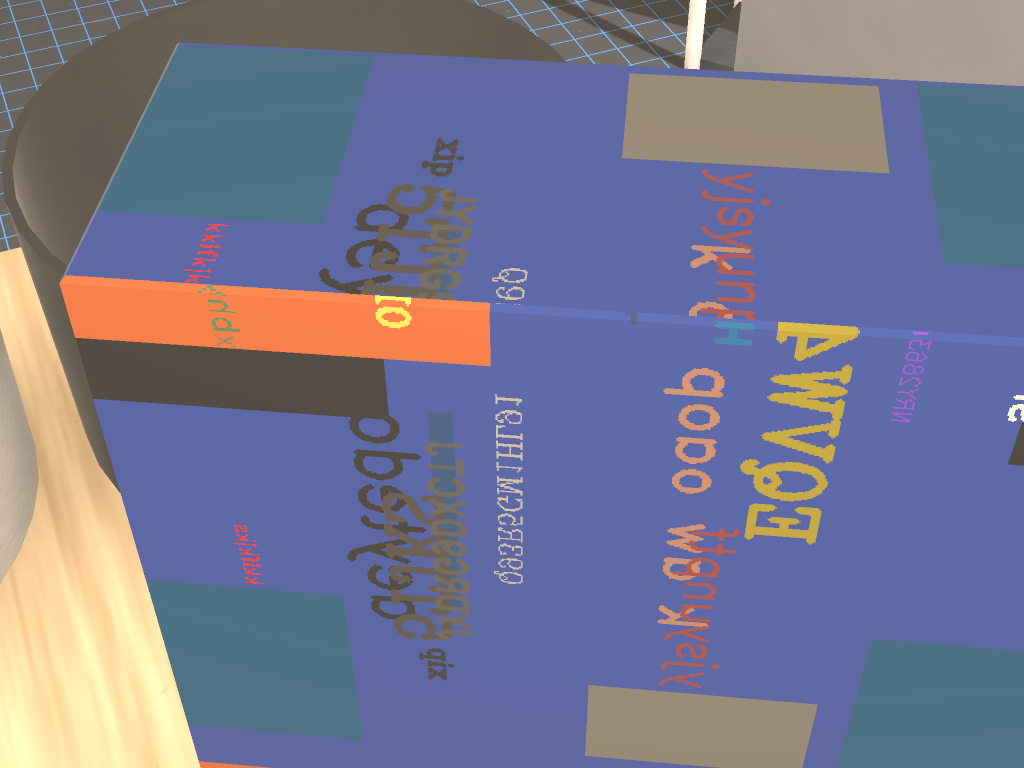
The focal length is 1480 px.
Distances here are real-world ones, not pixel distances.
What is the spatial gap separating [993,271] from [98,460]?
1.083ft

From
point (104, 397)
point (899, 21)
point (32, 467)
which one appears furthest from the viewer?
point (899, 21)

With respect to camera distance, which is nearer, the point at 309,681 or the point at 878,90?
the point at 878,90

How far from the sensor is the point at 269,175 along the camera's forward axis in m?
0.212

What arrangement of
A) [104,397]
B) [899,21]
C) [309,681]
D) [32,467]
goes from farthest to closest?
1. [899,21]
2. [32,467]
3. [309,681]
4. [104,397]

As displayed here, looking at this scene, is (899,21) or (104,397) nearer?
(104,397)

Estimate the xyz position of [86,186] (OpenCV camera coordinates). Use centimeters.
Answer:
(-13.6, -6.3, 47.6)

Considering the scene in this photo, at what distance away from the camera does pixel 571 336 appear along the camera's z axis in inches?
7.65

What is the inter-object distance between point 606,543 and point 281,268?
65 millimetres

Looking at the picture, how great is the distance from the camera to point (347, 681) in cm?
25.7

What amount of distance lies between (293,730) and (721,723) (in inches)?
3.04

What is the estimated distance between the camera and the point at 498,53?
18.88 inches

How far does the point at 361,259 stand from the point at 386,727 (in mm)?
103

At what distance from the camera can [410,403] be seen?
20.6 centimetres

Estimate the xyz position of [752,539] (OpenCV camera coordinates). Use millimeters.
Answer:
(35, 23, 219)

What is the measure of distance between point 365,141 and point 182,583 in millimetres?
79

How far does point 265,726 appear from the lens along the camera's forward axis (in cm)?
27.0

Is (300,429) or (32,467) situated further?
(32,467)

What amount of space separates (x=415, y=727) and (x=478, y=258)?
103 mm

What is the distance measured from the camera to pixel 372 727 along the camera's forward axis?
0.873 ft

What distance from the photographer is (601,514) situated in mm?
219

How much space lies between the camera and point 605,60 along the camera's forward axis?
1.825 m

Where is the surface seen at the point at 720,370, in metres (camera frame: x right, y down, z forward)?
(0.027, -0.002, 0.196)
